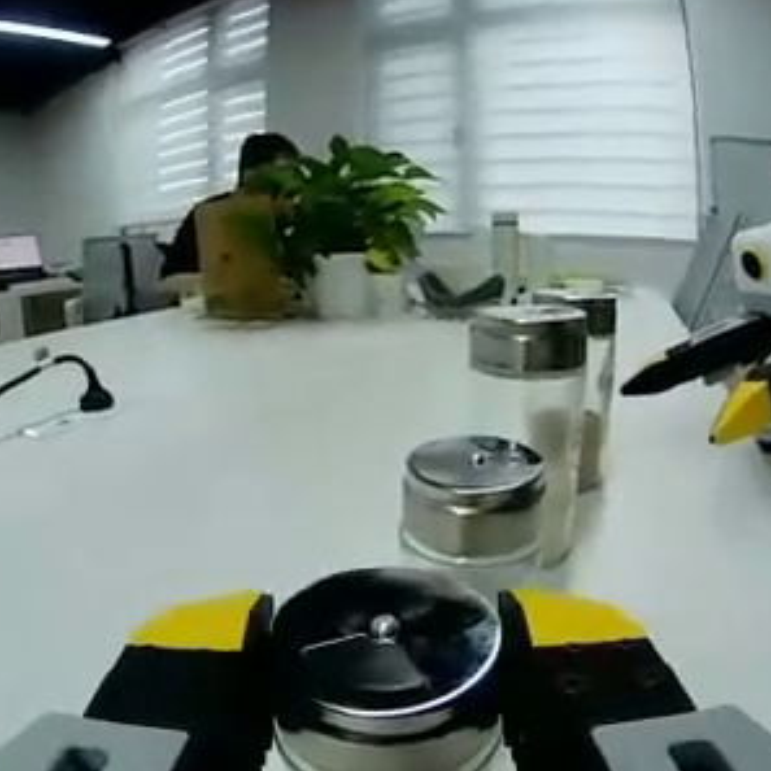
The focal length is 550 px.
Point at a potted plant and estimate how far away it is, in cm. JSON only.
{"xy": [354, 211], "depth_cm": 100.2}
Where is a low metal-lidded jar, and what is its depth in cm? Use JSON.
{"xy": [388, 722], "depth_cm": 7.1}
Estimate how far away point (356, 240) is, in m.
1.036
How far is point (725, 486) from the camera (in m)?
0.307
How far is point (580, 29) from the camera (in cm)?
211.0
